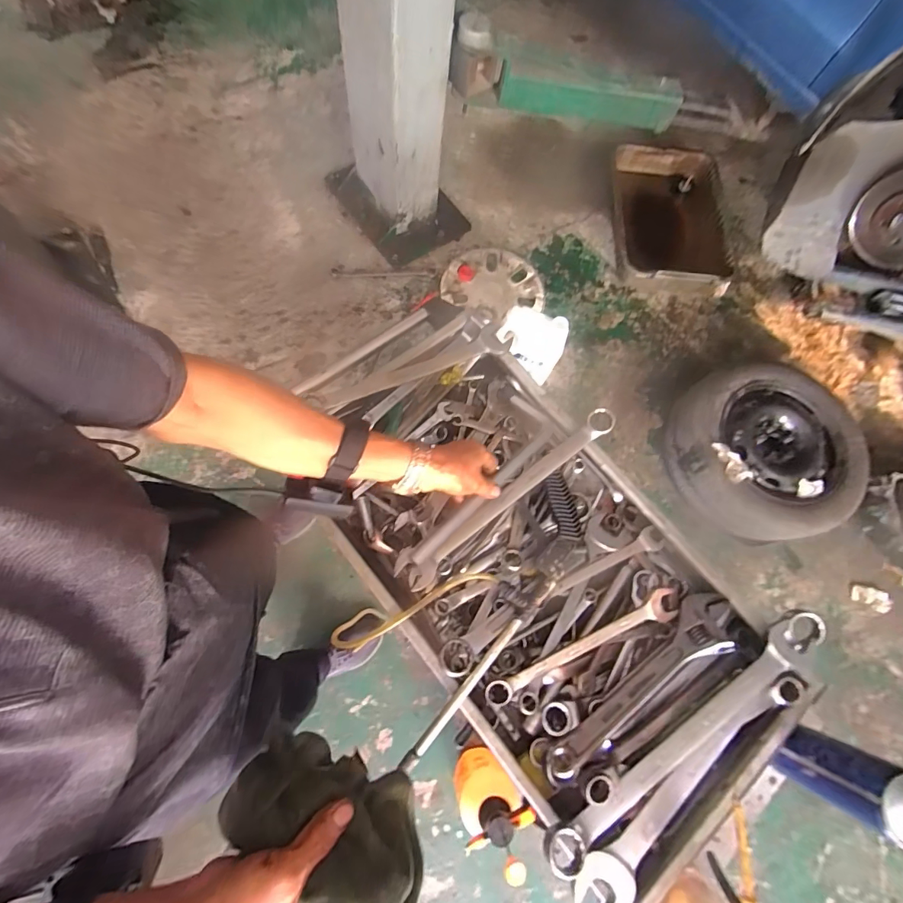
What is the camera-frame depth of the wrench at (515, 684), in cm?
52.0
